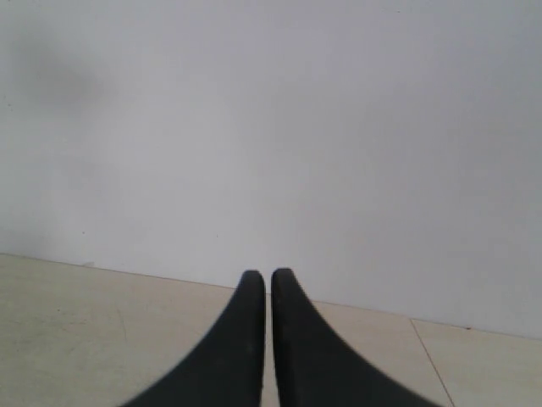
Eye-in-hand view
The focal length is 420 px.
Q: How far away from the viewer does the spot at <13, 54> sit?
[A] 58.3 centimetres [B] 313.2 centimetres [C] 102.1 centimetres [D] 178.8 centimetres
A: [A] 58.3 centimetres
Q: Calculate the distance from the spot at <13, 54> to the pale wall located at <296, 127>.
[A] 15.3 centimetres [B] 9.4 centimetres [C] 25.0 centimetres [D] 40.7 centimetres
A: [D] 40.7 centimetres
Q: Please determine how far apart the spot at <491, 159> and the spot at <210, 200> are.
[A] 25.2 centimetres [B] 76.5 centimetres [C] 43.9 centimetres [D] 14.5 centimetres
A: [C] 43.9 centimetres
